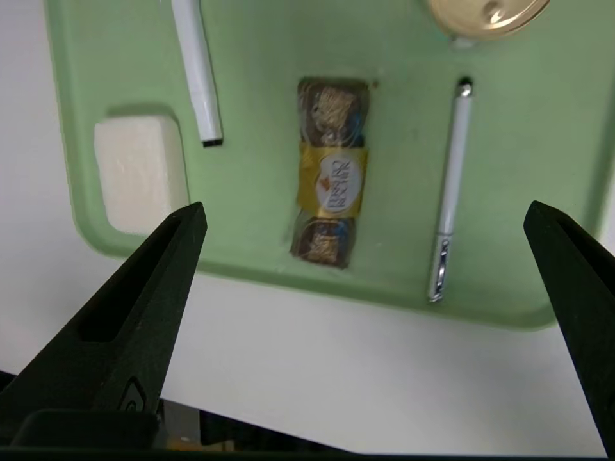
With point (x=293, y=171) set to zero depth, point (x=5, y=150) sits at 96 millimeters.
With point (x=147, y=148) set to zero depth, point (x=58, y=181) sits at 76 millimeters.
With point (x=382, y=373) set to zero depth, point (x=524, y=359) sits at -40 millimeters.
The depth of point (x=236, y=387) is 360 millimeters.
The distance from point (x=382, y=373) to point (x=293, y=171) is 162 millimeters.
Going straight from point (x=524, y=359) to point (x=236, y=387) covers 230 millimeters.
